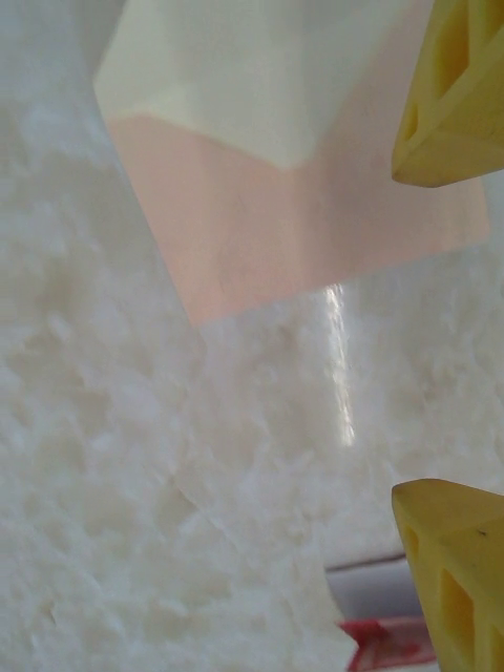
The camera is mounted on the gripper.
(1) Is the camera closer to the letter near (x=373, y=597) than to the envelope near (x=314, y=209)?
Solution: no
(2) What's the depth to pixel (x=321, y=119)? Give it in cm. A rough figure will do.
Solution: 19
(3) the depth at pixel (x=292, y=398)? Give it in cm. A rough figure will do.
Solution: 25
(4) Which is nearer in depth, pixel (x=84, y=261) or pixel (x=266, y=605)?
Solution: pixel (x=84, y=261)
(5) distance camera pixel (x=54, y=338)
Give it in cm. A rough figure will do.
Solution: 24
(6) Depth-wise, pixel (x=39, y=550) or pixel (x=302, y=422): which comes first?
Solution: pixel (x=302, y=422)
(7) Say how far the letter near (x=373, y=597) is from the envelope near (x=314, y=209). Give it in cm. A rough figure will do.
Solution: 28
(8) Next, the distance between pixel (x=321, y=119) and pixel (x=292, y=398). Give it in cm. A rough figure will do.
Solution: 15
